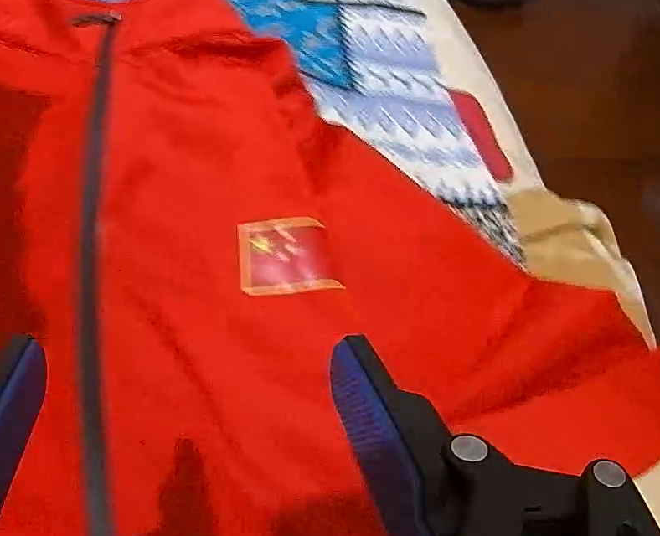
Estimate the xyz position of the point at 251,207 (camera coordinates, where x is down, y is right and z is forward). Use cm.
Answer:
(-3.3, -4.2, 27.5)

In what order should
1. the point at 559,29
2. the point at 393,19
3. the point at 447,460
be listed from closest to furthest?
the point at 447,460
the point at 393,19
the point at 559,29

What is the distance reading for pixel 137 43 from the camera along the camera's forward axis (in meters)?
0.294

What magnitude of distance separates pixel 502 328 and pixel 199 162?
188 mm

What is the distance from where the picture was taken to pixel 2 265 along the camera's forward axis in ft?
0.743

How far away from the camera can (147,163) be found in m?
0.271

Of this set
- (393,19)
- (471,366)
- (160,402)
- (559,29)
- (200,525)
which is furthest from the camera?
(559,29)

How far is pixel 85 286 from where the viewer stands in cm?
23.7

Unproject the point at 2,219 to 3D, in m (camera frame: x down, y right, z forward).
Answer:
(-0.024, -0.175, 0.236)

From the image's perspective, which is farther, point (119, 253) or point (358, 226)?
point (358, 226)

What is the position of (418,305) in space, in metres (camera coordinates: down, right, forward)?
(0.019, 0.046, 0.263)

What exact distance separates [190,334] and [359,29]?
1.035ft

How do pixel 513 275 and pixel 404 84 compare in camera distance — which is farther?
pixel 404 84

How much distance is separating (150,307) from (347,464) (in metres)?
0.120

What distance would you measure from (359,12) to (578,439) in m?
0.381

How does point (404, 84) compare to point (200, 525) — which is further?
point (404, 84)

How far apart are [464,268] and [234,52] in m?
0.196

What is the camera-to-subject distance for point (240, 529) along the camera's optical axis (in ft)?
0.611

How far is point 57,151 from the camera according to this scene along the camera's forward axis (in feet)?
0.855

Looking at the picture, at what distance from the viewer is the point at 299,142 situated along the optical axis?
294 millimetres

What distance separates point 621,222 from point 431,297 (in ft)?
3.008

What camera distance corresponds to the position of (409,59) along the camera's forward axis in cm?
41.6

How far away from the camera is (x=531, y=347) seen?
0.245 m
